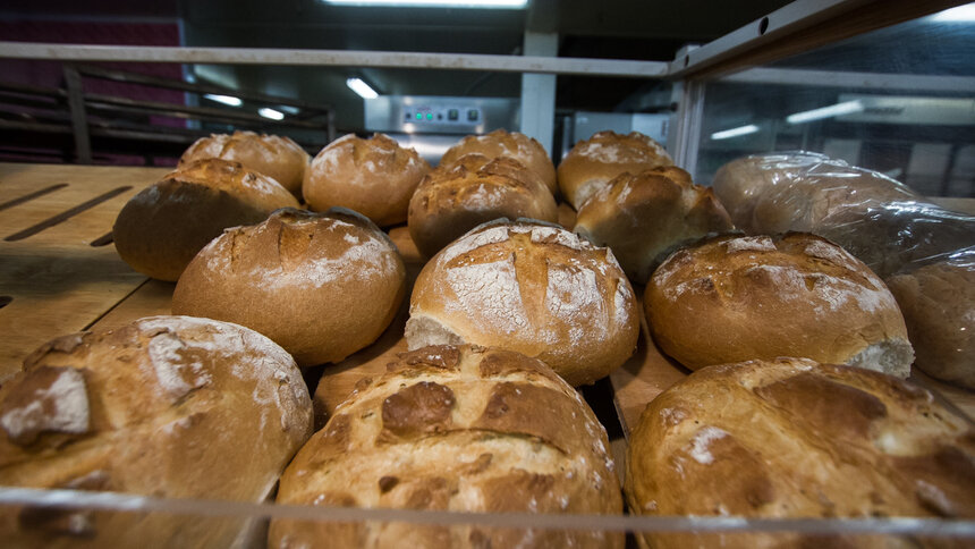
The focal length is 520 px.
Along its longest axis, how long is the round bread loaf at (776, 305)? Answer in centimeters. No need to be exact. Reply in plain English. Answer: Measured end to end, the round bread loaf at (776, 305) is approximately 23 cm.
